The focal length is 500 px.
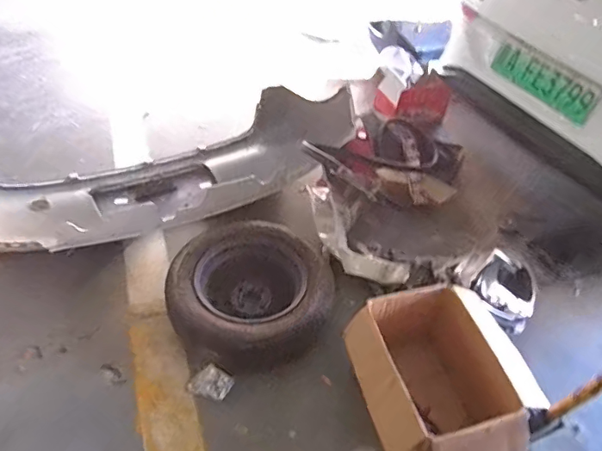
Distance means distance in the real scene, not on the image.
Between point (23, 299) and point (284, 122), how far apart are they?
46.43 inches

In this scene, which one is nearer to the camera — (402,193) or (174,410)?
(174,410)

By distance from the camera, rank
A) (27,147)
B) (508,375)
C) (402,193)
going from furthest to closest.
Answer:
(27,147), (402,193), (508,375)

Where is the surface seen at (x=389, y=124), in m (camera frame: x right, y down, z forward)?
(0.394, -0.448, 2.204)

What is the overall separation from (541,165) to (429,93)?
632 millimetres

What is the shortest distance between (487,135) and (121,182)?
5.488 ft

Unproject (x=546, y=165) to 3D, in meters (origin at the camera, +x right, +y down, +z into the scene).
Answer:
(1.116, -0.272, 2.219)

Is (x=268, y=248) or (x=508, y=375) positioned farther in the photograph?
(x=268, y=248)

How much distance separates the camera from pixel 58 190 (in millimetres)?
1939

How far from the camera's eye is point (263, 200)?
1.88 meters

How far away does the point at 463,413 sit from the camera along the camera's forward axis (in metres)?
1.41

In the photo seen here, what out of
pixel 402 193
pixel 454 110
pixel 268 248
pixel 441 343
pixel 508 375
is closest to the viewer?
pixel 508 375

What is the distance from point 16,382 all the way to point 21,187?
746 mm

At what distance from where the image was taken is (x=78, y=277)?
179.5cm

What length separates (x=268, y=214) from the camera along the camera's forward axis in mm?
1901

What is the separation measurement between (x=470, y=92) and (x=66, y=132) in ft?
6.08

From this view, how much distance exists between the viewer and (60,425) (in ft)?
4.54

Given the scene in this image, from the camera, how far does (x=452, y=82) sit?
8.048ft

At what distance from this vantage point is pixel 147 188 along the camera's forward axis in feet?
6.66

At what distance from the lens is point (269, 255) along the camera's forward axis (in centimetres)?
166.6

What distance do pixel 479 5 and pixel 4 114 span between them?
216.7 cm

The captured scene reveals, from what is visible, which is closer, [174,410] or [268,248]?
[174,410]

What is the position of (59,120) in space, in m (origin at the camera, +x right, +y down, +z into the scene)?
(-1.050, -0.457, 2.261)
